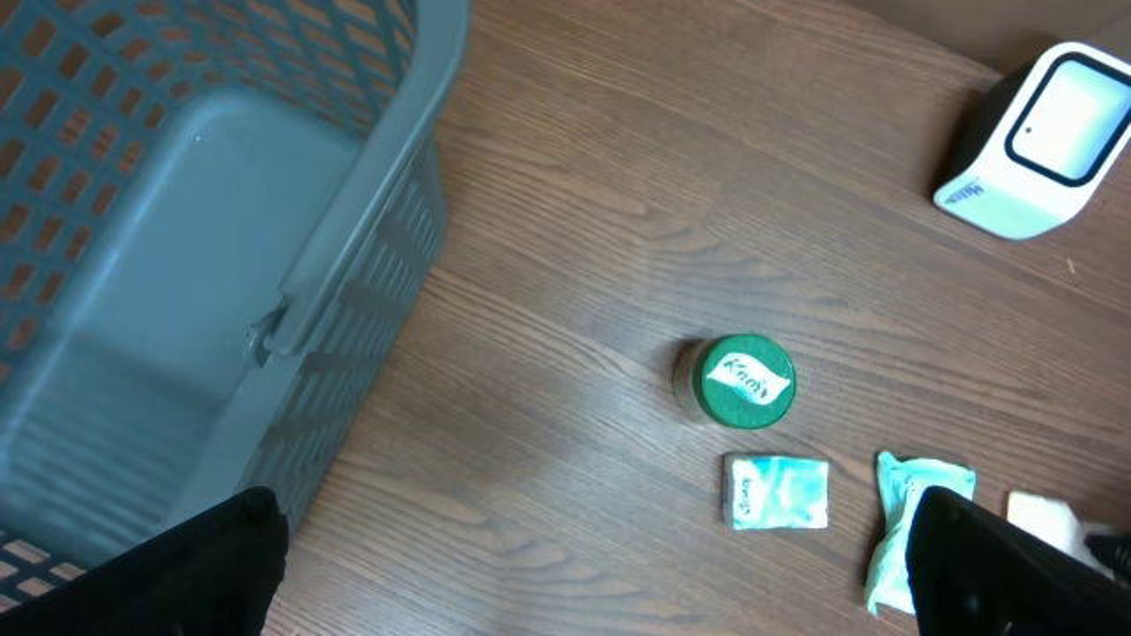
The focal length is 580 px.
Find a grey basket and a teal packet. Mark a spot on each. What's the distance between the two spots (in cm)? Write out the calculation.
Grey basket: at (221, 204), depth ≈ 44.5 cm
Teal packet: at (774, 497), depth ≈ 43.5 cm
Difference in the image plane ≈ 48.3 cm
Depth difference = 44.5 − 43.5 = 1.0 cm
Distance = √(difference in the image plane² + depth difference²) = √(48.3² + 1.0²) = 48.3 cm
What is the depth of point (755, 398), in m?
0.39
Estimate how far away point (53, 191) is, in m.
0.38
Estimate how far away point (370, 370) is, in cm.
40.9
